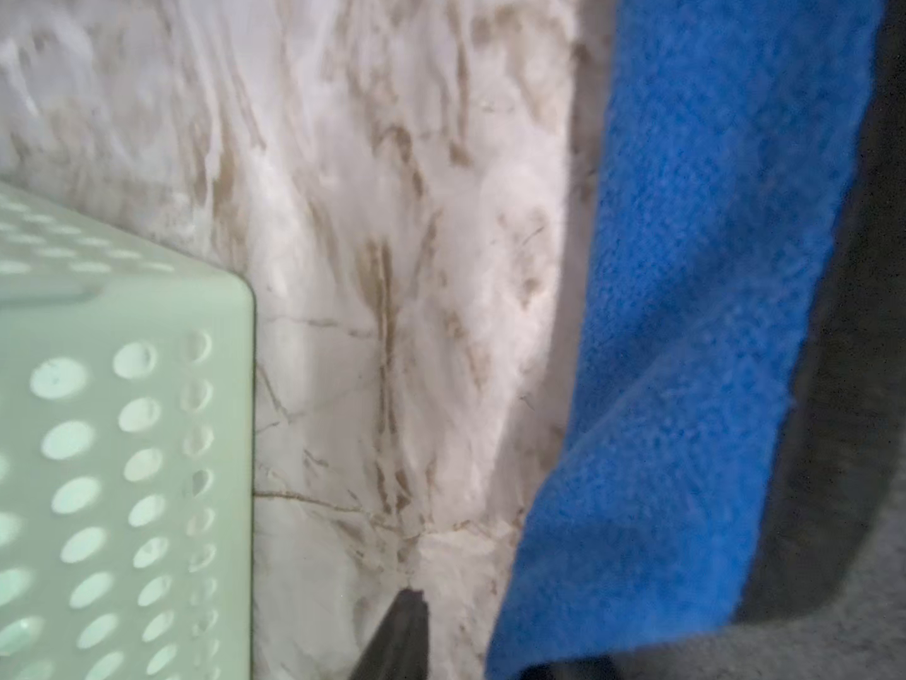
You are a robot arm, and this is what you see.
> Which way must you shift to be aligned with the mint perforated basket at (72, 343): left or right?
left
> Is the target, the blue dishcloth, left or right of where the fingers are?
right
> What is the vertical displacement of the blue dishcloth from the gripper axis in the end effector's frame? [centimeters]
9.9 up
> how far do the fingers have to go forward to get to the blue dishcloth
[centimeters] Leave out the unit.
2.0
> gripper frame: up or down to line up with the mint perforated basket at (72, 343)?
up
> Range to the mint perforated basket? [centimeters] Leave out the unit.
8.7
